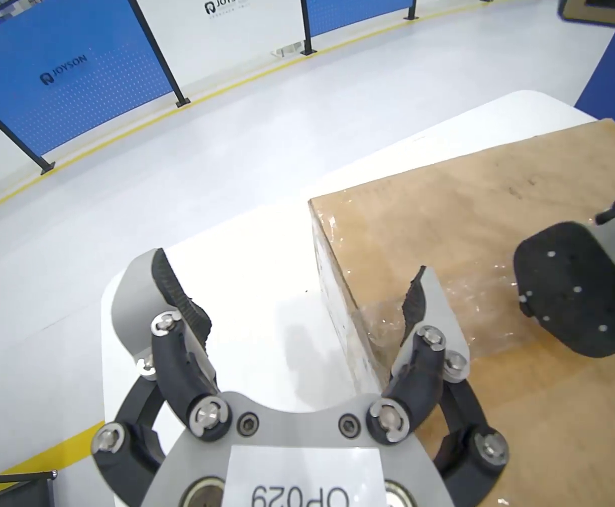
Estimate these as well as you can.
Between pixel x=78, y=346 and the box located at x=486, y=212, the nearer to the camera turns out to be the box located at x=486, y=212.
